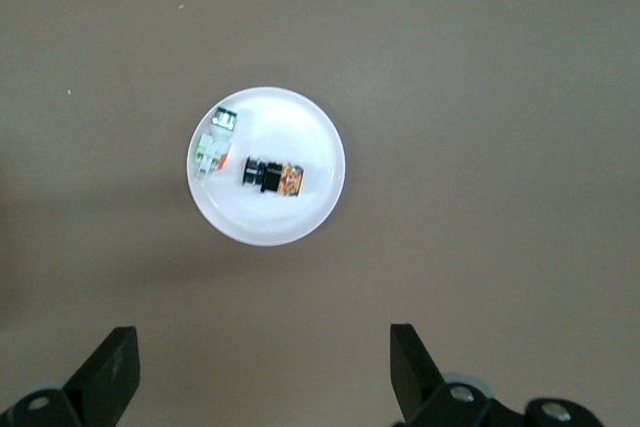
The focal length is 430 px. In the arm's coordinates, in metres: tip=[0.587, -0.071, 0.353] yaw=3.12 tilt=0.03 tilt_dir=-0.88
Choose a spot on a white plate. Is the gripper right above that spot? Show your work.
White plate: pixel (281, 126)
Spot straight below the gripper: (285, 199)
Error right in the image ~ -0.004 m
Error up in the image ~ 0.087 m
Image right, in the arm's axes = (cos(yaw), sin(yaw)) = (cos(3.12), sin(3.12)) = (-1.000, 0.022)
Image up, in the arm's axes = (-sin(yaw), cos(yaw)) = (-0.022, -1.000)
Move = error right * image right + error up * image up = -0.004 * (-1.000, 0.022) + 0.087 * (-0.022, -1.000) = (0.002, -0.087) m
Target = tip + move = (0.587, -0.071) + (0.002, -0.087) = (0.589, -0.158) m
Distance to move = sqrt(0.002**2 + (-0.087)**2) = 0.087 m
Lined up (within 0.02 m)? 0.087 >= 0.02, so no
